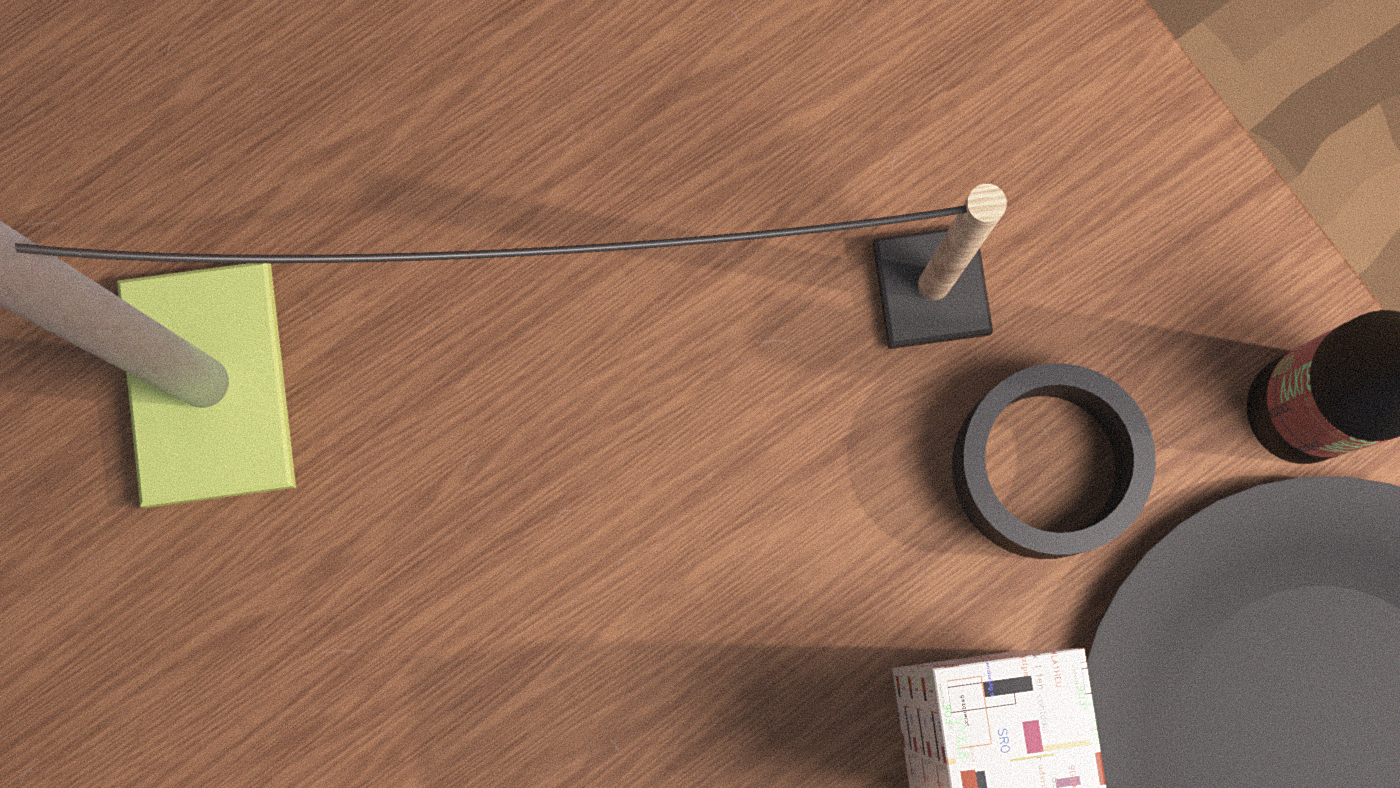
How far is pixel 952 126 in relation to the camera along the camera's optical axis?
114.0cm

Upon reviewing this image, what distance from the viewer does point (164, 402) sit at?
110.3cm

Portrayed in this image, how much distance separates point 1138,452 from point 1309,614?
0.436ft

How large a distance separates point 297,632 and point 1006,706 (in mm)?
393

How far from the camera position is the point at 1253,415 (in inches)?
43.66

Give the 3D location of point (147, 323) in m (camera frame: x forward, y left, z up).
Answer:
(0.941, 0.248, 0.032)

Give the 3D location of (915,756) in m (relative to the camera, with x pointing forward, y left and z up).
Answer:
(1.043, -0.107, -0.180)

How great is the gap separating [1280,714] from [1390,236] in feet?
3.63

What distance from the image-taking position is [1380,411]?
962 millimetres

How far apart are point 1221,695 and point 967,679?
238mm

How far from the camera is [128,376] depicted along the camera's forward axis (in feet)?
3.63

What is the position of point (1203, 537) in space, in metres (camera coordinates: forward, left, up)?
(1.090, -0.262, -0.075)

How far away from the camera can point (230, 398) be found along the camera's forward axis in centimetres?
110.3

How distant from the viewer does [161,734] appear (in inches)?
43.14

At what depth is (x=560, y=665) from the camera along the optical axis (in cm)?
110.1

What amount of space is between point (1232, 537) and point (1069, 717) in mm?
222

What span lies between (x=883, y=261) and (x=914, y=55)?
0.12 meters

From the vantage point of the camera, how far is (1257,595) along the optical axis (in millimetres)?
1101
